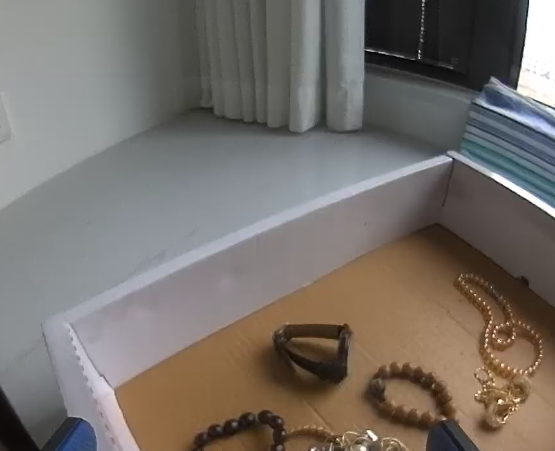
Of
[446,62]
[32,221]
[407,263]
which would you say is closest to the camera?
[407,263]

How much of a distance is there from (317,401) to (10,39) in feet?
2.343

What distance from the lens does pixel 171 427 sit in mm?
273

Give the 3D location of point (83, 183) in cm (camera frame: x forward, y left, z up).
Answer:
(63.8, 33.5, 8.6)

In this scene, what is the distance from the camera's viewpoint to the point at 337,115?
29.99 inches

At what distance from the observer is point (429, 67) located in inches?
30.36

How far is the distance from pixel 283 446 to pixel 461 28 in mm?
820

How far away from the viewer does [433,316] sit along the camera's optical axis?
0.369m

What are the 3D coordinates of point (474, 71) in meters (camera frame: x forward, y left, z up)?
(0.712, -0.402, 0.337)

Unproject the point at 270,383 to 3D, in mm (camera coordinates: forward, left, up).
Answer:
(308, 5, -128)

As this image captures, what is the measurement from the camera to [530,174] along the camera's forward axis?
23.25 inches

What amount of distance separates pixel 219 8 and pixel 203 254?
61.6 centimetres

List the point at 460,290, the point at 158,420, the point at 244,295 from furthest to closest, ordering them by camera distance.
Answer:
the point at 460,290, the point at 244,295, the point at 158,420

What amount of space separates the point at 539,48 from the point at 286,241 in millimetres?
712

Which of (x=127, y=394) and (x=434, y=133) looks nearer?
(x=127, y=394)

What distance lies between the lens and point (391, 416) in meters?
0.280

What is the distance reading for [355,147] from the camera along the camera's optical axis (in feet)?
2.320

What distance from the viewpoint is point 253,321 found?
1.193ft

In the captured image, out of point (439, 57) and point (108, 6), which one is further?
point (439, 57)

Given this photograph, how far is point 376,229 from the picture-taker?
42.9 cm

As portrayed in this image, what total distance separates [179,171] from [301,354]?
0.427 metres

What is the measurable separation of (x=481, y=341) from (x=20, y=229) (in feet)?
2.115

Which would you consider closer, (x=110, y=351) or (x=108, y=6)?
(x=110, y=351)
